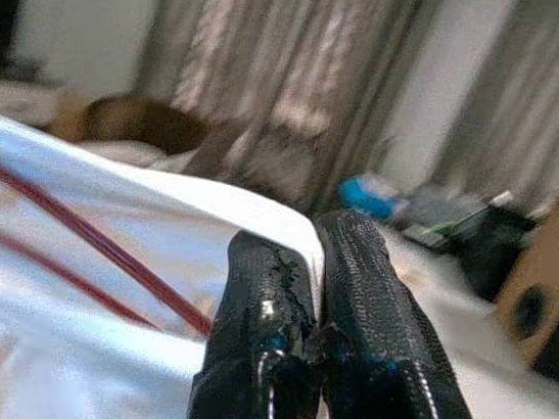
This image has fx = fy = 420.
Would you say pixel (471, 318) or pixel (286, 243) is farther from the camera?
Pixel (471, 318)

How long would a straight line from pixel (471, 318) to pixel (211, 360) be? Measure in centimetres.
About 95.1 cm

distance from camera to pixel (378, 298)? Measure in centimetres.
About 6.4 cm

how far pixel (329, 298) from pixel (524, 284)
Measure in centimetres.
About 95.5 cm

How far is pixel (329, 298) from me, looking through this camera? Measure in centimetres.
About 6.8 cm

Tell me how much more distant pixel (524, 284) is than pixel (549, 385). Measure in centimetres.
About 13.0 cm

how far away is pixel (211, 360) from the camera in this shot
Measure in centimetres.
About 6.1 cm

